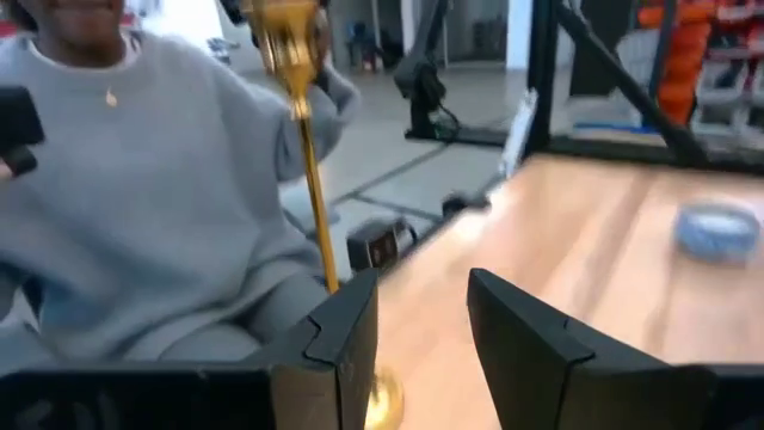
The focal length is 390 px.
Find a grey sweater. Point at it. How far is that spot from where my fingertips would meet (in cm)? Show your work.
Where the fingertips would meet: at (420, 283), depth ≈ 10.9 cm
Grey sweater: at (149, 234), depth ≈ 52.4 cm
Forward = object depth − fingertip depth = 52.4 − 10.9 = 41.5 cm
Right of the fingertips ≈ -32.9 cm
Down from the fingertips ≈ 0.4 cm
Distance = √(forward² + right² + down²) = √(41.5² + (-32.9)² + 0.4²) = 53.0 cm
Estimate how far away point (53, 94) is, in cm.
45.1
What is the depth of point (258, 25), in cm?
16.6
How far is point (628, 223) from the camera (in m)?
0.44
